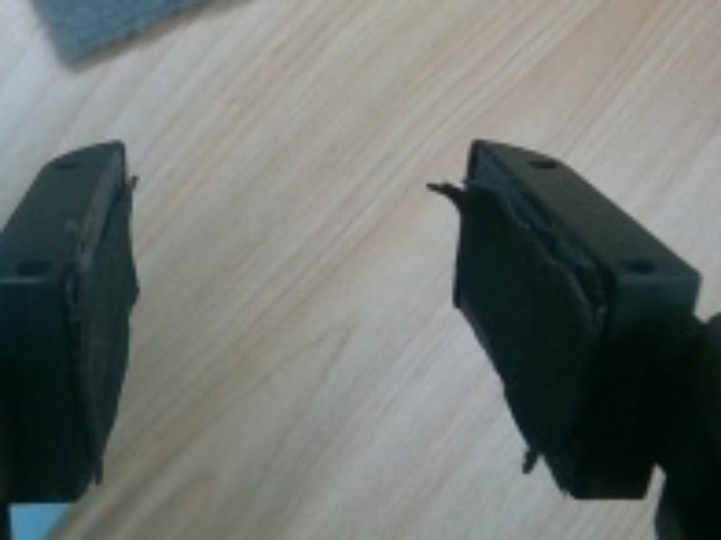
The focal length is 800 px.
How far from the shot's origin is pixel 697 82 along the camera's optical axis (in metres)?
0.230

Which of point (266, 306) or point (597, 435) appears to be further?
point (266, 306)

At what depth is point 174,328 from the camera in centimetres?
18.9

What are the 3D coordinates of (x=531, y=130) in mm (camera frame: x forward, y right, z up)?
(217, 44, 37)

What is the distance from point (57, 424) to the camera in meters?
0.080

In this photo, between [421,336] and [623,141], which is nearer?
[421,336]

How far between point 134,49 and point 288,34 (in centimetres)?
4.1

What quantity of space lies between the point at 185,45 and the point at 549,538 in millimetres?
151

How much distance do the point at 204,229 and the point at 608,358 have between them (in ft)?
0.423

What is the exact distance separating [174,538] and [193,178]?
0.280ft

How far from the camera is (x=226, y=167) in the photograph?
0.197 meters

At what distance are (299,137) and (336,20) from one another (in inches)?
1.36

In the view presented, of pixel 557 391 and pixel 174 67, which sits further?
pixel 174 67

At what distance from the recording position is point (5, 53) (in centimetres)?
18.8

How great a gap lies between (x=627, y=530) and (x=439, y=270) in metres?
0.076

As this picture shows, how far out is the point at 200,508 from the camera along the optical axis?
7.25 inches

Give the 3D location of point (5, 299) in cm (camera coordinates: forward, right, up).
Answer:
(7.5, -3.5, -0.3)

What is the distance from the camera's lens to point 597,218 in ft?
0.299

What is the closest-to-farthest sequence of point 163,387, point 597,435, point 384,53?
point 597,435, point 163,387, point 384,53

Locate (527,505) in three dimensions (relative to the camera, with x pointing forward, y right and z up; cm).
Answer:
(20.2, 3.9, -5.6)

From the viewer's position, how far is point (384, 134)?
0.208 meters

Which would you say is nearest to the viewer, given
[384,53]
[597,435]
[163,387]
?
[597,435]

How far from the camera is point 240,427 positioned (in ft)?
0.620
